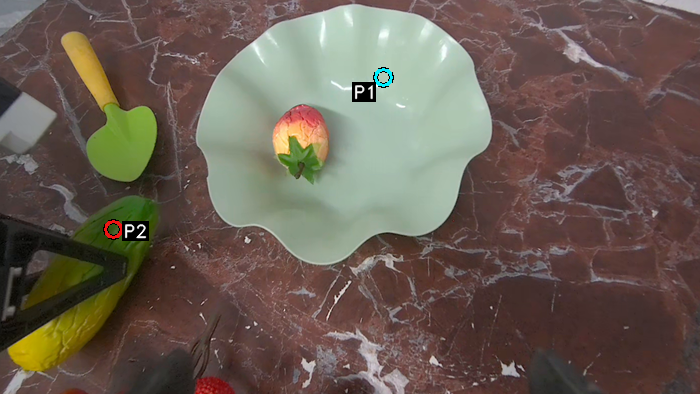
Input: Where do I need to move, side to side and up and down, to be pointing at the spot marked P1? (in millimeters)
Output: 29 mm right, then 15 mm up
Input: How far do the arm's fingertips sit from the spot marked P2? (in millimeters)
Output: About 242 mm
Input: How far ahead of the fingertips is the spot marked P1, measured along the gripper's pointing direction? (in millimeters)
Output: About 272 mm
